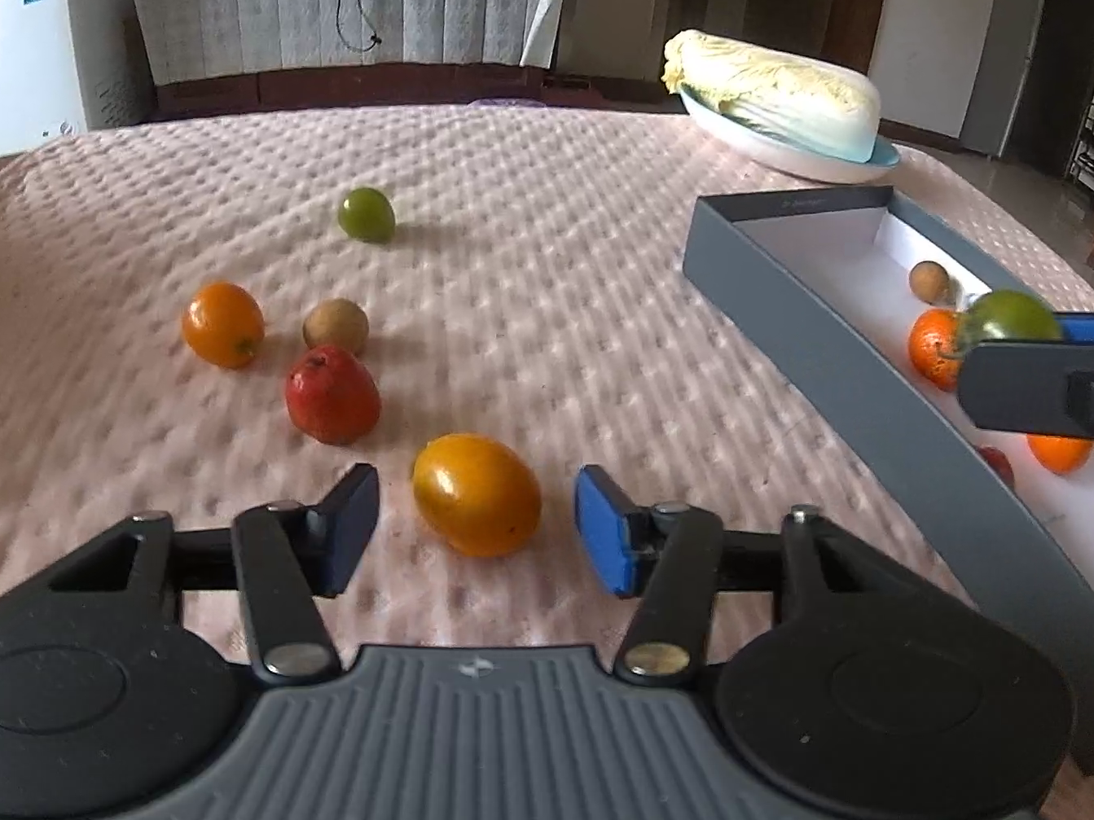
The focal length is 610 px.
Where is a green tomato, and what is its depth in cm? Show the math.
Position in the image: (364, 213)
Edge pixels: (338, 215), (394, 215)
Apparent span = 394 − 338 = 56 px
Actual span ≈ 2.8 cm
Distance = focal length × actual span / apparent span = 610 × 2.8 / 56 = 30.5 cm
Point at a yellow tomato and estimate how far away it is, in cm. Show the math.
Position in the image: (477, 493)
Edge pixels: (427, 445), (525, 543)
Apparent span = √((525 − 427)² + (543 − 445)²) = 139 px
Actual span ≈ 3.8 cm
Distance = focal length × actual span / apparent span = 610 × 3.8 / 139 = 16.7 cm
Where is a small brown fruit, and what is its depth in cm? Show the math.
Position in the image: (337, 323)
Edge pixels: (304, 320), (368, 329)
Apparent span = √((368 − 304)² + (329 − 320)²) = 65 px
Actual span ≈ 2.4 cm
Distance = focal length × actual span / apparent span = 610 × 2.4 / 65 = 22.5 cm
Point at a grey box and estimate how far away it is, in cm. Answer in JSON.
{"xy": [848, 396], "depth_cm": 19.7}
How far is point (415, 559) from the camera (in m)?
0.166
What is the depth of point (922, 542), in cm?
16.5
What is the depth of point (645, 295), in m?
0.274
